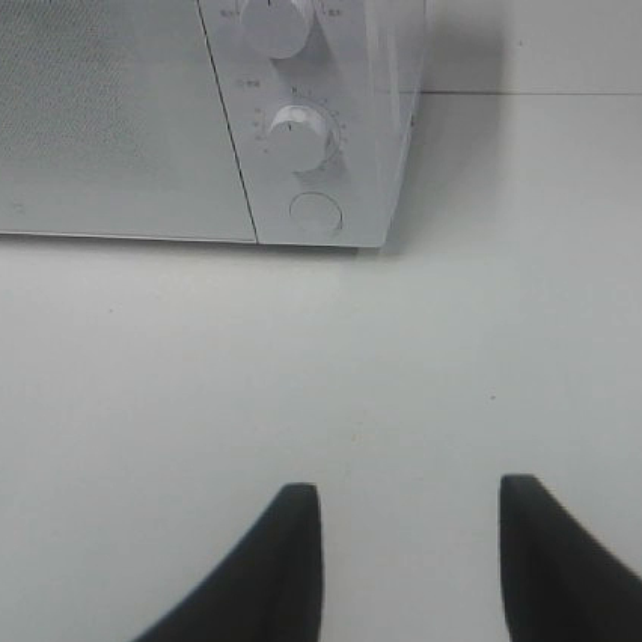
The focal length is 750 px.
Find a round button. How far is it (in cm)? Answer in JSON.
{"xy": [317, 214], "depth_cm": 51.0}
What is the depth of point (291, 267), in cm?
54.0
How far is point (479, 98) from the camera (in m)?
0.684
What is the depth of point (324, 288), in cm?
52.3
